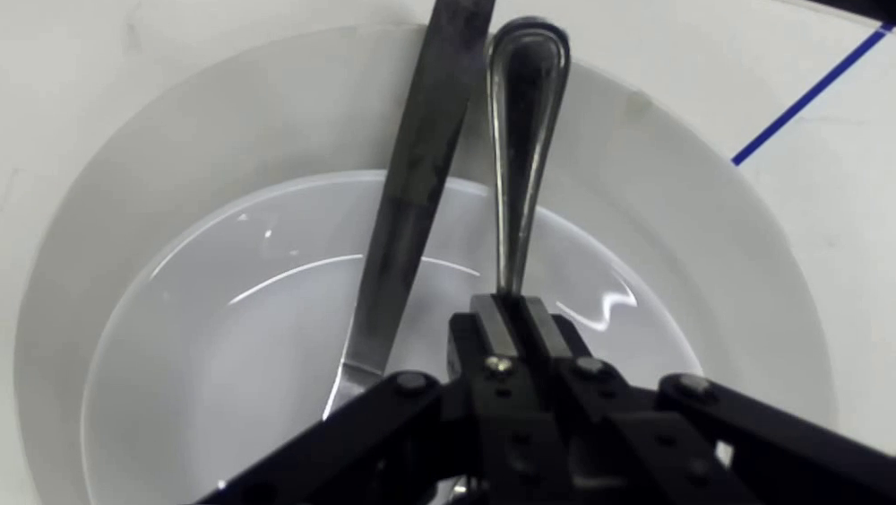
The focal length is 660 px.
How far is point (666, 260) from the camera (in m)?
0.171
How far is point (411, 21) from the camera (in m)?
0.190
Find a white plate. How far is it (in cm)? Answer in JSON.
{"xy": [66, 273], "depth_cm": 20.2}
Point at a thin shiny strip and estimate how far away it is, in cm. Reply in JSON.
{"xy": [397, 241], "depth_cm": 17.2}
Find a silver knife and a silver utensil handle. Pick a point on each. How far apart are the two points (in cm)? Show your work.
Silver knife: at (410, 183), depth ≈ 16.6 cm
Silver utensil handle: at (528, 92), depth ≈ 15.1 cm
Gap in the image plane ≈ 3.3 cm
Depth gap = 16.6 − 15.1 = 1.5 cm
Total distance = √(gap in the image plane² + depth gap²) = √(3.3² + 1.5²) = 3.6 cm
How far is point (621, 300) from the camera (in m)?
0.177
